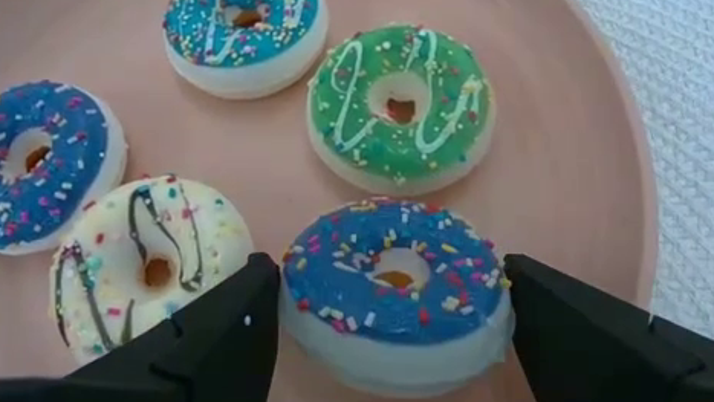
[request] the pink plate at (574, 110) or the blue sprinkled mini donut at (393, 294) nearer to camera
[reply] the blue sprinkled mini donut
[request] In this picture, how far from the camera is the surface at (552, 52)?
[reply] 13.0 cm
[request] What depth does the camera see the surface at (233, 109) at?
[reply] 14.7 cm
[request] How far away does the surface at (260, 346) sit from the point where this was shot?
[reply] 8.7 cm
